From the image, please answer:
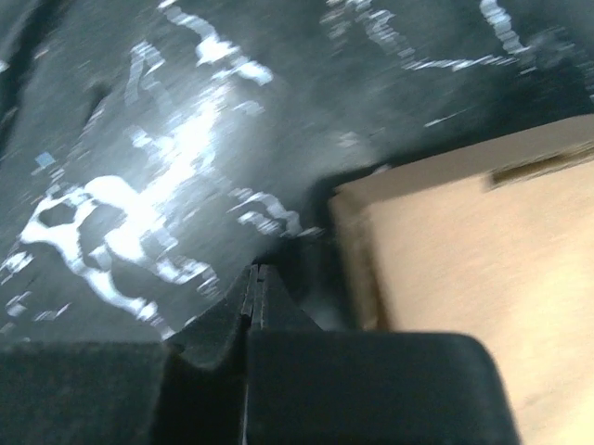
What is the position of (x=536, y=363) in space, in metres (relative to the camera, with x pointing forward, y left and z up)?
(0.107, -0.063, -0.037)

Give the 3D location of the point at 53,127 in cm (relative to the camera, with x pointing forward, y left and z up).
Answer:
(14.6, 9.1, 3.6)

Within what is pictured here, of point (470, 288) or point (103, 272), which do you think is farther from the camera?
point (103, 272)

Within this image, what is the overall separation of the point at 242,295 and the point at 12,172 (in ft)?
0.36

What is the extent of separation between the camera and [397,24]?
14.1cm

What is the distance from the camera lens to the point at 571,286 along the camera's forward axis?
0.10 metres

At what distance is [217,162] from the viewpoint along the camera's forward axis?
14.7 centimetres

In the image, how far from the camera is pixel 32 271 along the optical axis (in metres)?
0.15

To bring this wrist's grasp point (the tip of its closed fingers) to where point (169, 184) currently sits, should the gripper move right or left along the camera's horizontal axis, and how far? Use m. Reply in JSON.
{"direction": "left", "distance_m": 0.033}

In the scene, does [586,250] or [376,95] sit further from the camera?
[376,95]

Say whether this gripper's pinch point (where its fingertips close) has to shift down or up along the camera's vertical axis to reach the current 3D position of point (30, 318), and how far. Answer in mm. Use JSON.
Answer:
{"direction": "down", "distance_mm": 19}

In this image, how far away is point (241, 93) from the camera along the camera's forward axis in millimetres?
143

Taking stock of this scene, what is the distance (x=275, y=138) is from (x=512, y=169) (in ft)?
0.26

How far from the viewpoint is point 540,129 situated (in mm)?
140

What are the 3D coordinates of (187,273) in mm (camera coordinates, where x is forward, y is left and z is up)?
(153, 42, -20)

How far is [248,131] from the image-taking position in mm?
145

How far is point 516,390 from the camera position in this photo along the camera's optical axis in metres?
0.11

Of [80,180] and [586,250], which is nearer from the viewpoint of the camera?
[586,250]

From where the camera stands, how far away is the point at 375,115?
0.15m

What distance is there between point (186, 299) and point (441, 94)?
121 mm

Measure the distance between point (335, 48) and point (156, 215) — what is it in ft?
0.29

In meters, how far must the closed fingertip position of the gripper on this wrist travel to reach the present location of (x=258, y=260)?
0.006

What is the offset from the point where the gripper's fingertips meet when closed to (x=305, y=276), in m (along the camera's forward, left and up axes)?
(0.006, -0.018, -0.002)

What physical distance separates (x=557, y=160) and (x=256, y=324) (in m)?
0.08

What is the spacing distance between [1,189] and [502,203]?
0.17m
